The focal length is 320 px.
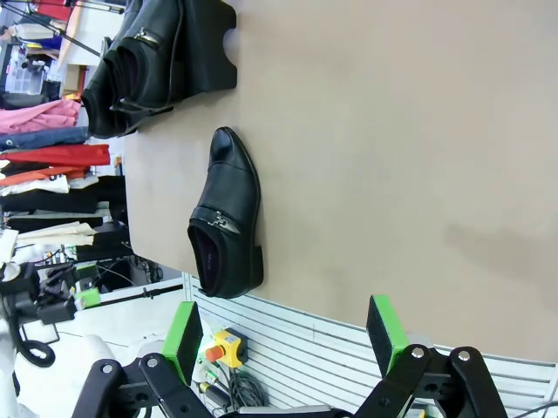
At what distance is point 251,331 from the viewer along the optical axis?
77.1 centimetres

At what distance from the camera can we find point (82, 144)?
1634 millimetres

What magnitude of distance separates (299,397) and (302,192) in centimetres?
52.6

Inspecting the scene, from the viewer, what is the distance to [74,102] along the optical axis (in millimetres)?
1630

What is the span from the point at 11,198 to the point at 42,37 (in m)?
2.95

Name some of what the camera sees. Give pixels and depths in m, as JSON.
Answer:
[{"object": "single loafer", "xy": [225, 219], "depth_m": 0.461}, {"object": "stand", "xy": [210, 44], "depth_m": 0.464}]

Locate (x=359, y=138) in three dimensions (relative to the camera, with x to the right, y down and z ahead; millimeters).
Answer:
(98, -93, 371)

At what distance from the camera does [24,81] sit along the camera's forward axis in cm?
376.4

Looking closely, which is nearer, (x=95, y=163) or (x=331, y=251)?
(x=331, y=251)

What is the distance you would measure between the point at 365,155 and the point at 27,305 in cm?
52.5

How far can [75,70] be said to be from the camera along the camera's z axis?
4.57 m

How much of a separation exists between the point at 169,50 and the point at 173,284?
0.97 meters

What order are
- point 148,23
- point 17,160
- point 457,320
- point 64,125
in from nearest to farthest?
point 457,320 < point 148,23 < point 17,160 < point 64,125

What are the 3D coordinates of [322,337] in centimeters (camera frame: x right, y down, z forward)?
(8.9, 25.1, 61.4)

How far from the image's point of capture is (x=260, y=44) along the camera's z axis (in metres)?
0.47

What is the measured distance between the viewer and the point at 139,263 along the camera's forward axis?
10.003 feet

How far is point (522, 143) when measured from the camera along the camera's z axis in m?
0.24

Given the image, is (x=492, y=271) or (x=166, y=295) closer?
(x=492, y=271)
